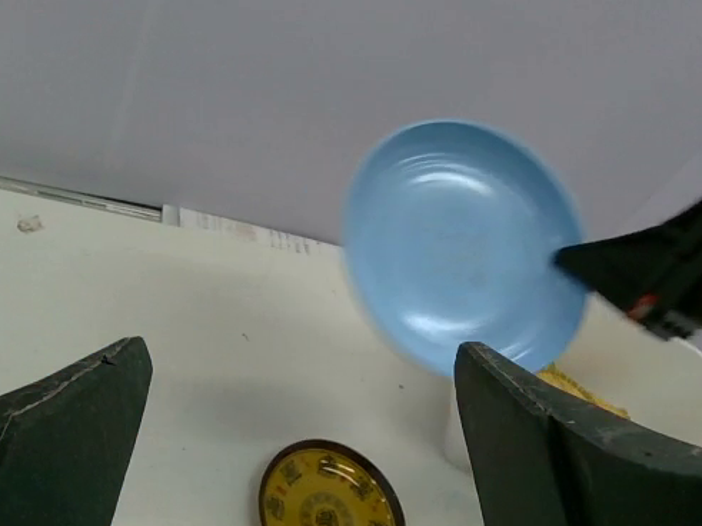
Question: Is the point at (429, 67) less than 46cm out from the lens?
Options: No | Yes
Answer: No

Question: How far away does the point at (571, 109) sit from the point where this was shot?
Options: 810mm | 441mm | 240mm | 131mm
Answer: 810mm

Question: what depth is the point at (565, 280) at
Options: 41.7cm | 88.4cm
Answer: 41.7cm

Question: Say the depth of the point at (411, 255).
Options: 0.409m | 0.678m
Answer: 0.409m

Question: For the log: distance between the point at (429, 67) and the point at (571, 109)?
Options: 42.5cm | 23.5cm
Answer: 23.5cm

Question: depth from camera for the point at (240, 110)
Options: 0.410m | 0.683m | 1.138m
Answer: 0.683m

